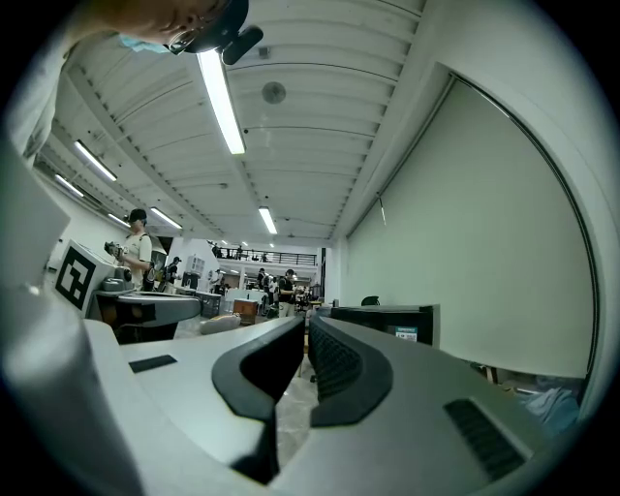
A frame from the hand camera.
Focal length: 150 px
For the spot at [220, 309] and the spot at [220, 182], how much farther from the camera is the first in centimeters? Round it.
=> 153 centimeters
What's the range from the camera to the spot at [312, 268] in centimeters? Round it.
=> 468 centimeters
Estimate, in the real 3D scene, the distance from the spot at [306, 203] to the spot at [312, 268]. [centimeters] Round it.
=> 234 centimeters
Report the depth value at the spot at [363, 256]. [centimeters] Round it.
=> 257 centimeters
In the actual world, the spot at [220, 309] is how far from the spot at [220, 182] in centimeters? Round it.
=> 365 centimeters
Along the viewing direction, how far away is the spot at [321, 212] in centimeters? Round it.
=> 330 centimeters
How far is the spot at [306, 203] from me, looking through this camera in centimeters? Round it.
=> 299 centimeters
